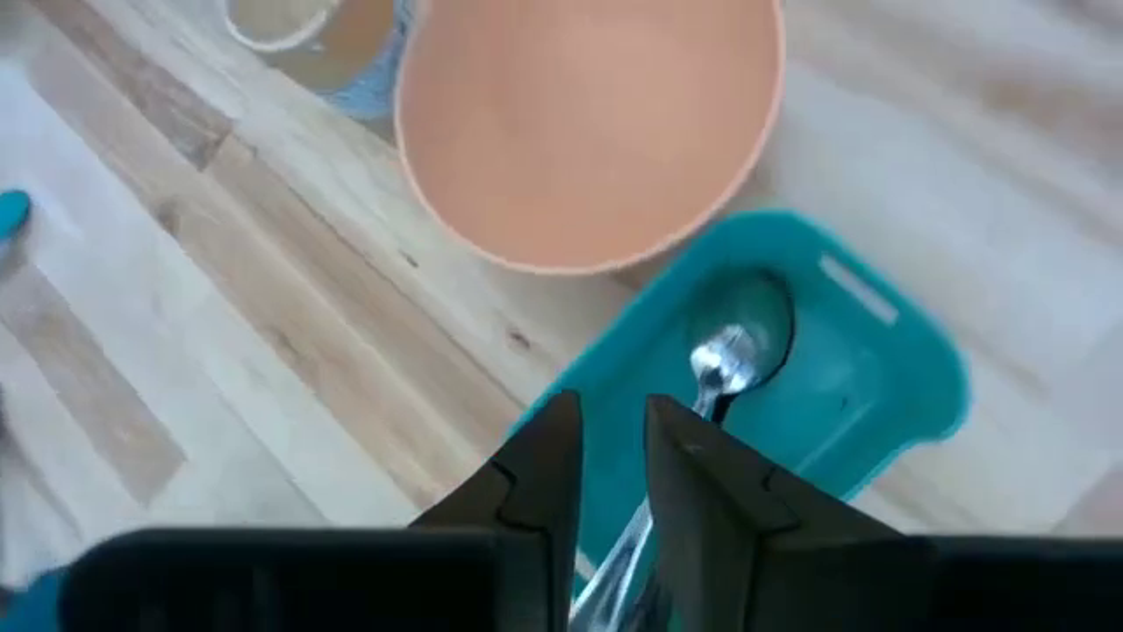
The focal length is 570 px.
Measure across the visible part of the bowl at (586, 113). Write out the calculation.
Real size: about 14.0 cm
Edges: (399, 136), (765, 136)
Apparent size = 765 - 399 = 366 px
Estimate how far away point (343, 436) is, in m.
0.310
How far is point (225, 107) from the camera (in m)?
0.356
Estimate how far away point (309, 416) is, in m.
0.317
